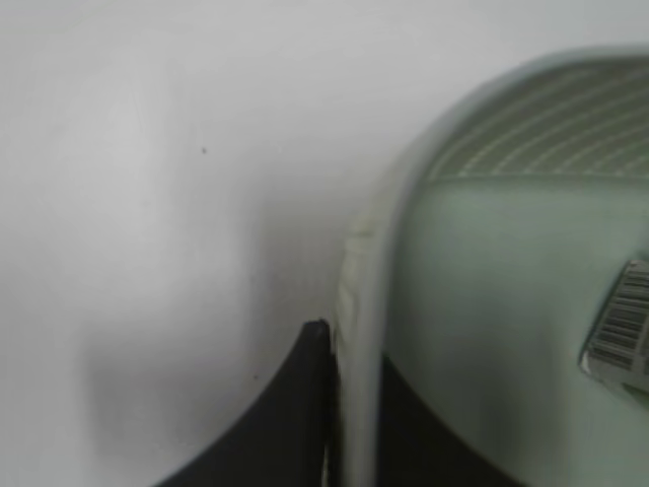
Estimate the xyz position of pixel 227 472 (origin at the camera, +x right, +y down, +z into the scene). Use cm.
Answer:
(-1.3, 3.1, 6.4)

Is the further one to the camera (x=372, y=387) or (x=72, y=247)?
(x=72, y=247)

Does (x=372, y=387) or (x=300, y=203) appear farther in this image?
(x=300, y=203)

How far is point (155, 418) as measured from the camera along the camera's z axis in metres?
0.15

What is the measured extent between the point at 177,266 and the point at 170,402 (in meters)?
0.04

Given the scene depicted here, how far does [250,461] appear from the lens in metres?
0.07

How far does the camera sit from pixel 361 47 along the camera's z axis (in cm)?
15.4

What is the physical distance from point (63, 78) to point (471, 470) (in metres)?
0.15

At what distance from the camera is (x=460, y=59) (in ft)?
0.52

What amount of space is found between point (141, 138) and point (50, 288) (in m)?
0.05

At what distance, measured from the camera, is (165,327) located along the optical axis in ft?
0.51

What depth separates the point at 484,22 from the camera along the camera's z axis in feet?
0.52

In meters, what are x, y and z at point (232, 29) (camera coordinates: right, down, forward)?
(-0.028, -0.060, 0.150)

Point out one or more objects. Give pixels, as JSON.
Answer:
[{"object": "basket wall", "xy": [477, 255]}]

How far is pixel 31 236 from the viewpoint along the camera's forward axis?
0.15 meters

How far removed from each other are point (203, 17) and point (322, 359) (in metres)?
0.11

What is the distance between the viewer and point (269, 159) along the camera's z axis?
6.04 inches
